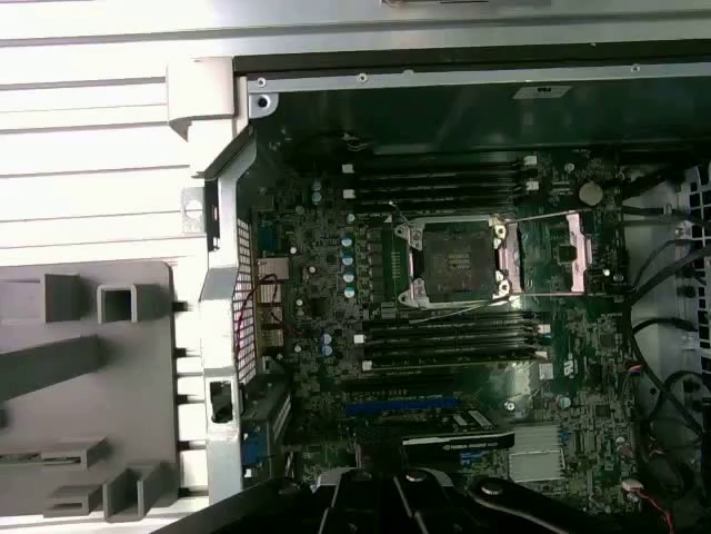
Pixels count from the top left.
How far back from the lens is the socket at x=458, y=259? A rough figure will do.
~36 cm

How far back from the lens is the surface at x=101, y=345? A rough figure will do.
~37 cm

How far back from the lens is the surface at x=483, y=261? A rough figure will do.
~36 cm

How far back from the lens is the surface at x=351, y=114? A rough figure will do.
~26 cm

